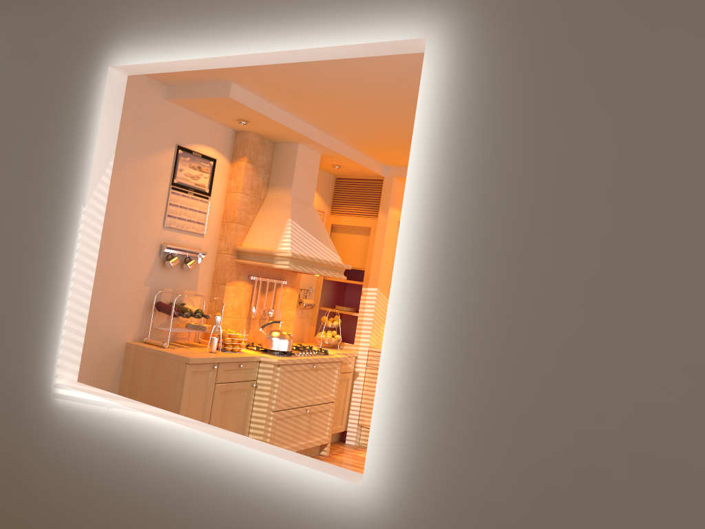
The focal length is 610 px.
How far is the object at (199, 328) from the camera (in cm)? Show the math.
Edges: (185, 326), (210, 329)
Actual size ≈ 19.2 cm
Size in pixels = √((210 − 185)² + (329 − 326)²) = 25 px
Depth = focal length × actual size ÷ size in pixels = 610 × 19.2 ÷ 25 = 468.5 cm
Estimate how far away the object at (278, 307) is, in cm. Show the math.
Edges: (281, 282), (278, 318)
Actual size ≈ 32.6 cm
Size in pixels = √((281 − 278)² + (318 − 282)²) = 36 px
Depth = focal length × actual size ÷ size in pixels = 610 × 32.6 ÷ 36 = 552.4 cm
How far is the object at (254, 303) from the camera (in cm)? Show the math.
Edges: (255, 279), (253, 317)
Actual size ≈ 31.7 cm
Size in pixels = √((255 − 253)² + (317 − 279)²) = 38 px
Depth = focal length × actual size ÷ size in pixels = 610 × 31.7 ÷ 38 = 508.9 cm
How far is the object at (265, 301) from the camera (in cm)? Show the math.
Edges: (267, 281), (264, 317)
Actual size ≈ 30.5 cm
Size in pixels = √((267 − 264)² + (317 − 281)²) = 36 px
Depth = focal length × actual size ÷ size in pixels = 610 × 30.5 ÷ 36 = 516.8 cm
